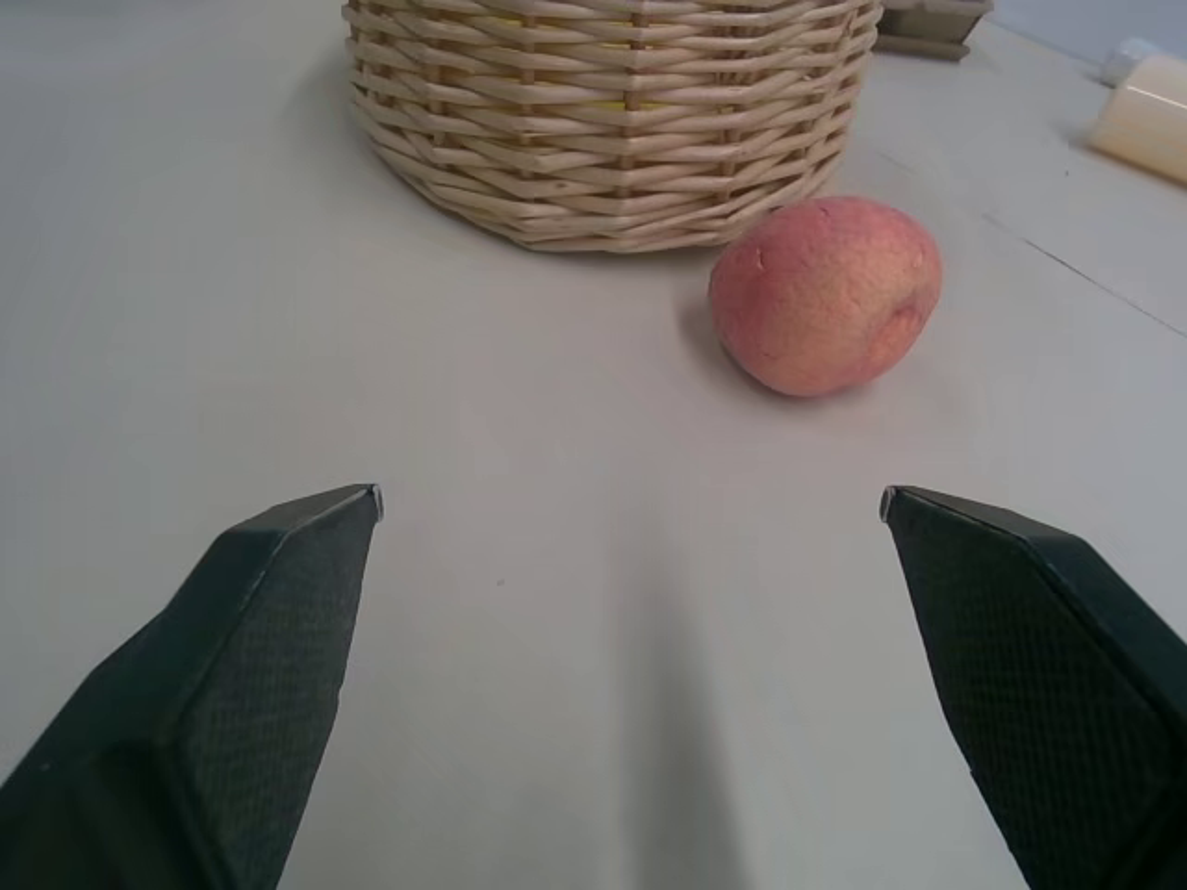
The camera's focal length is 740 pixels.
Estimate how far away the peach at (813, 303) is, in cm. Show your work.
Physical size ~ 6.0 cm
Opposite edges: (747, 370), (904, 213)
Apparent size = sqrt((904 - 747)**2 + (370 - 213)**2) = 222 px
Depth = focal length * physical size / apparent size = 740 * 6.0 / 222 = 20.0 cm
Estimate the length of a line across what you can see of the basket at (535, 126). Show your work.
Physical size ~ 17.5 cm
Opposite edges: (364, 126), (846, 126)
Apparent size = 846 - 364 = 482 px
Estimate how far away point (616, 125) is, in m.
0.215
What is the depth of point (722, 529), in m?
0.177
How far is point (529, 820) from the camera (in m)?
0.124
